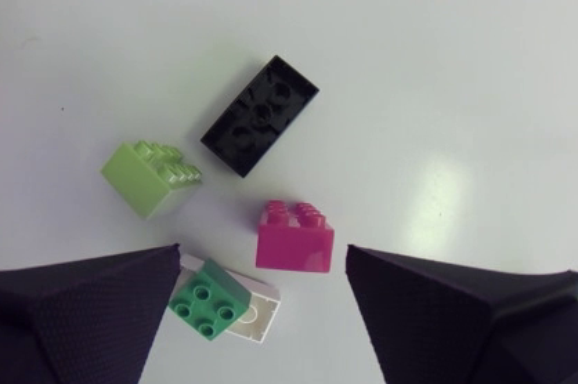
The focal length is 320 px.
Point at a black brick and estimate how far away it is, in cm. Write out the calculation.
Location: (262, 112)
Opposite edges: (222, 159), (296, 72)
Size in pixels = sqrt((296 - 222)**2 + (159 - 72)**2) = 114 px
True size ~ 6.2 cm
Depth = focal length * true size / size in pixels = 320 * 6.2 / 114 = 17.4 cm
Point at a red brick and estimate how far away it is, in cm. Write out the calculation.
Location: (296, 236)
Opposite edges: (257, 234), (331, 239)
Size in pixels = sqrt((331 - 257)**2 + (239 - 234)**2) = 74 px
True size ~ 3.0 cm
Depth = focal length * true size / size in pixels = 320 * 3.0 / 74 = 13.0 cm
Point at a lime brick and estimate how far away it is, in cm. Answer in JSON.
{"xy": [152, 177], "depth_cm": 12.7}
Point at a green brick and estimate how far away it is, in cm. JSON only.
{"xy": [208, 305], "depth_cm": 14.8}
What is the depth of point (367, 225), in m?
0.19
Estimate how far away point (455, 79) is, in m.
0.19
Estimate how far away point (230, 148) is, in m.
0.17
